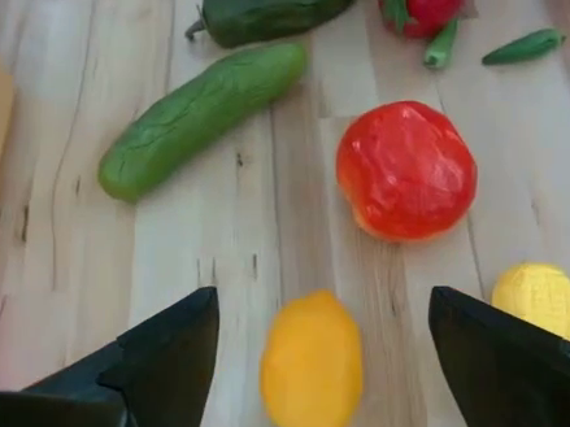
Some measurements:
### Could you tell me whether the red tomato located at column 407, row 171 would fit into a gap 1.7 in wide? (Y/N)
N

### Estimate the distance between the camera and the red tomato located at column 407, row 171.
9 in

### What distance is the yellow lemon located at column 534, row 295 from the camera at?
9 in

